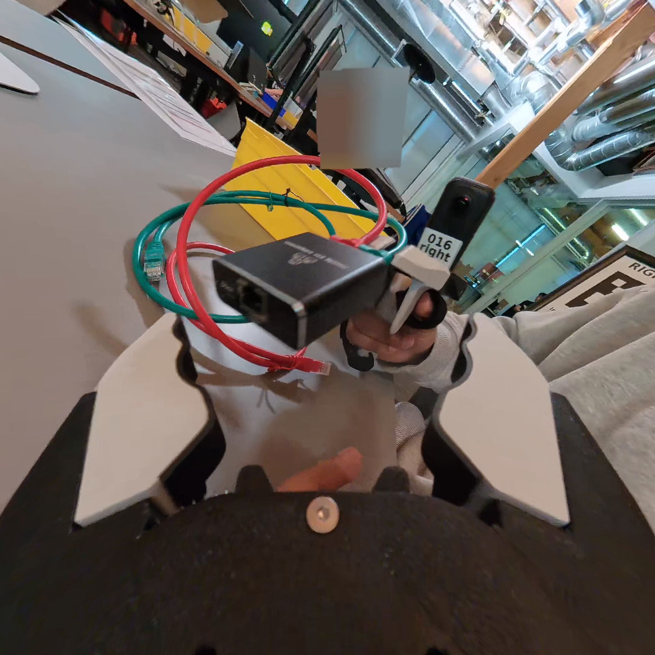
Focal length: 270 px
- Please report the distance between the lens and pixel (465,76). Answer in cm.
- About 403.3cm.
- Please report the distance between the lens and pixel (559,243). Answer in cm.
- About 332.0cm.
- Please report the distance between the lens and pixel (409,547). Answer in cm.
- About 4.6cm.
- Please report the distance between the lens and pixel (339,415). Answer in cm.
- About 24.0cm.
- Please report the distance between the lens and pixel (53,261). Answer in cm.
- About 16.4cm.
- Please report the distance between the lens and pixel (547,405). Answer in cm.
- About 7.5cm.
